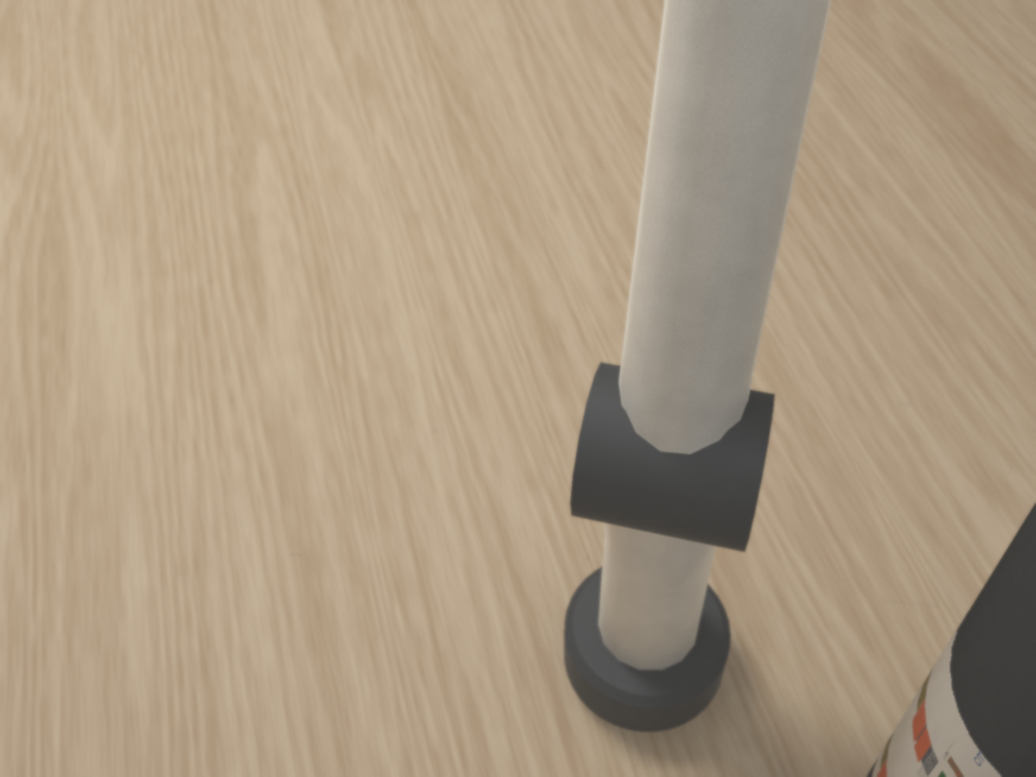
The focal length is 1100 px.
In camera coordinates, the point at (629, 723) has a depth of 49.8 centimeters.
Between the point at (28, 15) and the point at (233, 287), the one that comes first in depth is the point at (233, 287).
Between the point at (740, 6) and the point at (654, 613), the one that comes first in depth is the point at (740, 6).
The segment joining the point at (921, 710) and the point at (233, 287) has a length of 48.1 centimeters.
Relative to the camera, the point at (644, 434) sits at a depth of 37.4 centimeters.
In camera coordinates, the point at (921, 710) has a depth of 38.8 centimeters.
